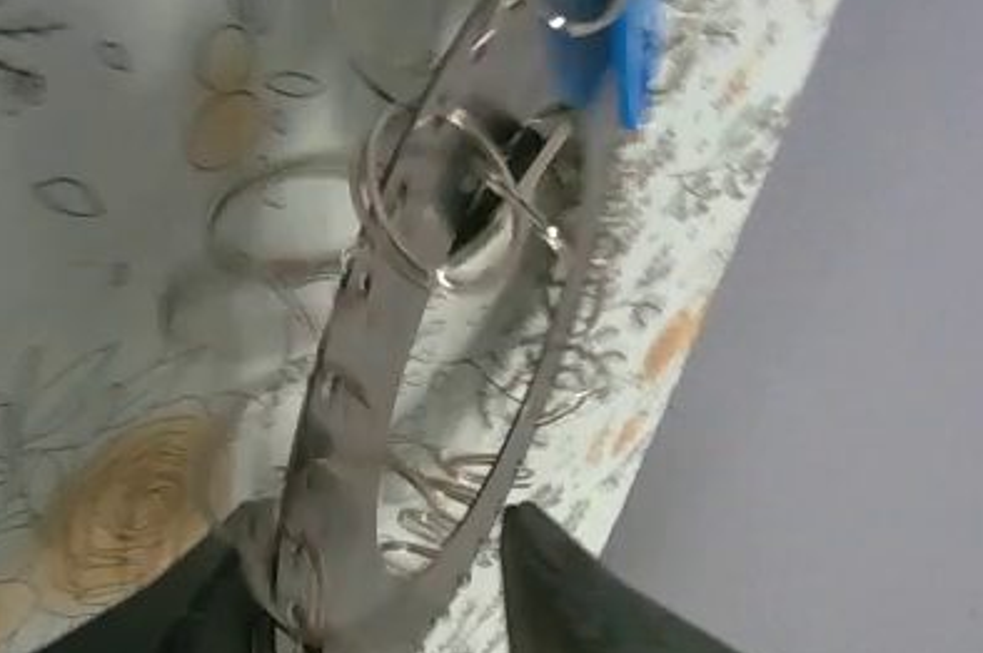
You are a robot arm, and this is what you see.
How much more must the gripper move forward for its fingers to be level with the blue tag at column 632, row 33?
1.7 inches.
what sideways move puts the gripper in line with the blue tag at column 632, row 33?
Right: 1.3 inches.
